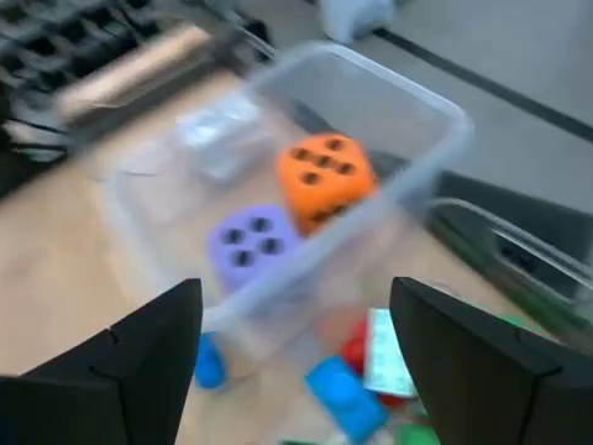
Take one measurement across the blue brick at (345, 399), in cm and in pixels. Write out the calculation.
Actual size ≈ 3.2 cm
Endpoints: (330, 412), (363, 384)
Size in the image = √((363 - 330)² + (412 - 384)²) = 43 px
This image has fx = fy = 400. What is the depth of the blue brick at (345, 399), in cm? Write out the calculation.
Depth = focal length · actual size / size in the image = 400 · 3.2 / 43 = 29.8 cm
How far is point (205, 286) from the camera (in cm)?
42.5
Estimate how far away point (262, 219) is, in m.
0.355
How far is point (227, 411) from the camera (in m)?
0.349
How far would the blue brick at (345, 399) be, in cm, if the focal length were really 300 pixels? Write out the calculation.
Depth = focal length · actual size / size in the image = 300 · 3.2 / 43 = 22.3 cm
